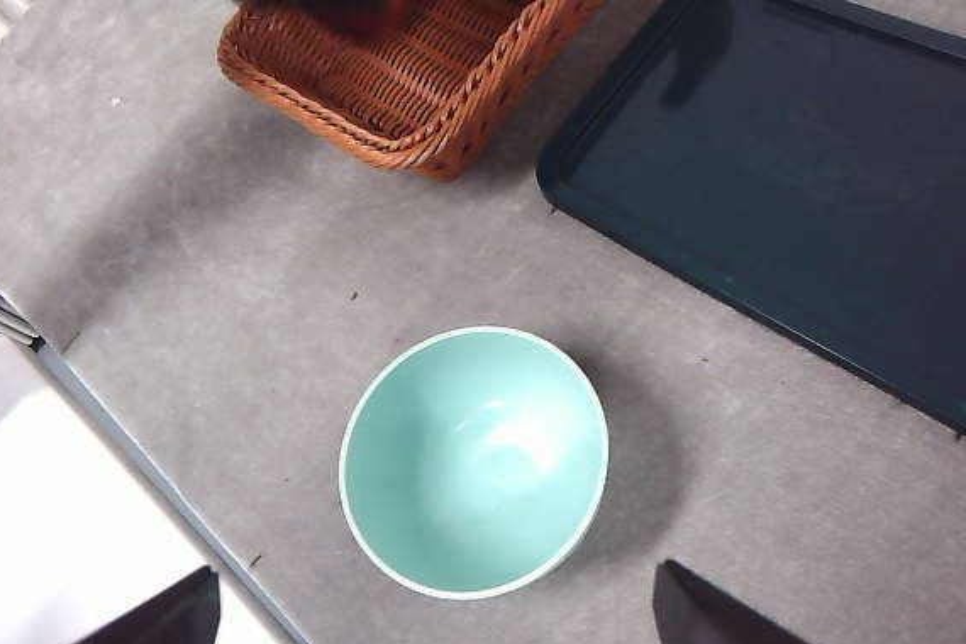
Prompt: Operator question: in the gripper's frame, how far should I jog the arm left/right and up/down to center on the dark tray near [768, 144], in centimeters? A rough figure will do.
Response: To center the dark tray near [768, 144] on the tool axis, the gripper moves 16 cm to the right and 5 cm up.

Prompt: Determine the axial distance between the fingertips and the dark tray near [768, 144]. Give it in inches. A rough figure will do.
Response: Roughly 11 in ahead of the tips.

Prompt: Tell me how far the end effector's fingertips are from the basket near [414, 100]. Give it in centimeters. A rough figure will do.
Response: About 40 cm from the basket near [414, 100].

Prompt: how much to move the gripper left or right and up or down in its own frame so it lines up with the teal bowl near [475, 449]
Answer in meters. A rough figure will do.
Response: The gripper should go 0.02 m to the right and 0.08 m down.

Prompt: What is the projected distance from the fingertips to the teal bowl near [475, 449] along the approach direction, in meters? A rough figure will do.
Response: The teal bowl near [475, 449] is 0.24 m ahead.

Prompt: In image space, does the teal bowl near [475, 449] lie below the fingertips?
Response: No.

